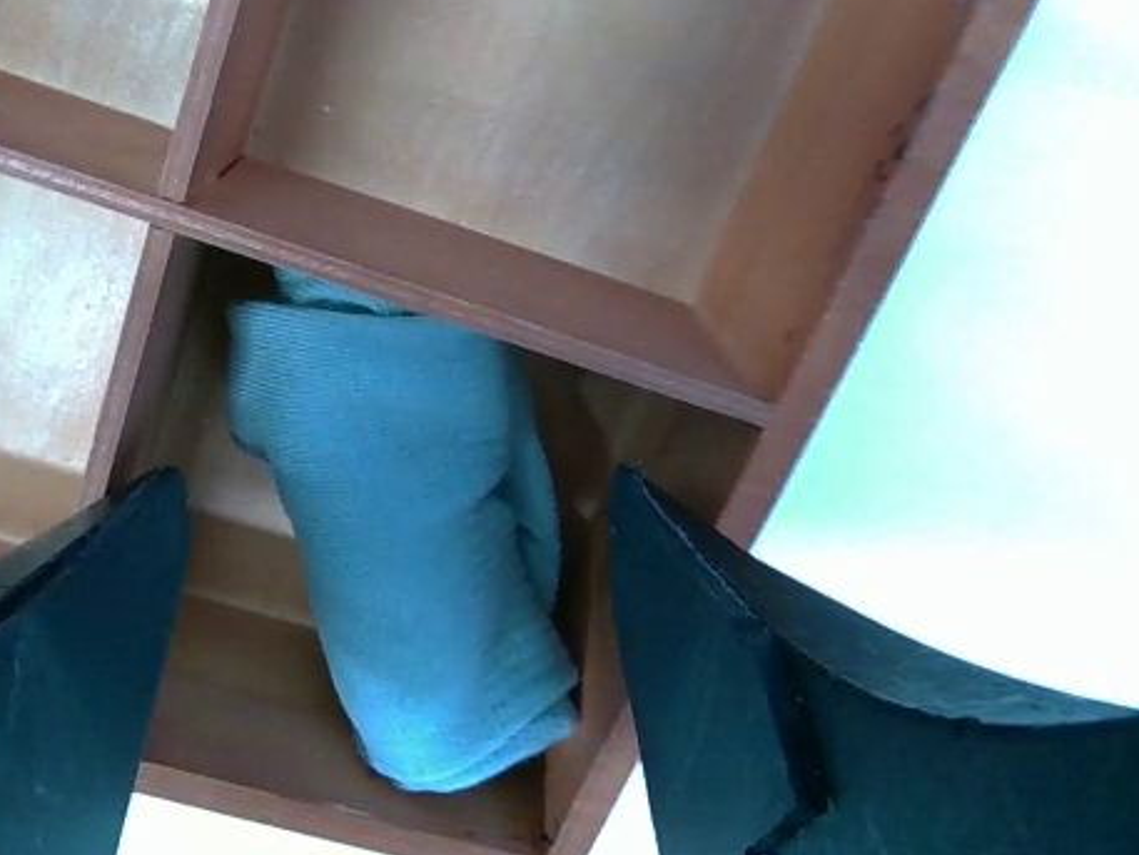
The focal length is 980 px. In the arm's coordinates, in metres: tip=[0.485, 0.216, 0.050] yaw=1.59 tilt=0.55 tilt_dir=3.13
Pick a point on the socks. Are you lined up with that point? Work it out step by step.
Socks: pixel (409, 532)
Spot straight below the gripper: (394, 495)
Error right in the picture ≈ 0.002 m
Error up in the picture ≈ -0.004 m
Picture right, in the arm's axes = (cos(yaw), sin(yaw)) = (cos(1.59), sin(1.59)) = (-0.019, 1.000)
Picture up, in the arm's axes = (-sin(yaw), cos(yaw)) = (-1.000, -0.019)
Move = error right * picture right + error up * picture up = 0.002 * (-0.019, 1.000) + (-0.004) * (-1.000, -0.019) = (0.004, 0.002) m
Goal = tip + move = (0.485, 0.216) + (0.004, 0.002) = (0.489, 0.218) m
Distance to move = sqrt(0.004^2 + 0.002^2) = 0.004 m
Lined up (within 0.02 m)? 0.004 < 0.02, so yes
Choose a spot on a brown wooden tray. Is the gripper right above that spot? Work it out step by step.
Brown wooden tray: pixel (908, 155)
Spot straight below the gripper: (394, 495)
Error right in the picture ≈ 0.062 m
Error up in the picture ≈ 0.053 m
Picture right, in the arm's axes = (cos(yaw), sin(yaw)) = (cos(1.59), sin(1.59)) = (-0.019, 1.000)
Picture up, in the arm's axes = (-sin(yaw), cos(yaw)) = (-1.000, -0.019)
Move = error right * picture right + error up * picture up = 0.062 * (-0.019, 1.000) + 0.053 * (-1.000, -0.019) = (-0.054, 0.061) m
Goal = tip + move = (0.485, 0.216) + (-0.054, 0.061) = (0.431, 0.277) m
Distance to move = sqrt((-0.054)^2 + 0.061^2) = 0.081 m
Lined up (within 0.02 m)? 0.081 >= 0.02, so no
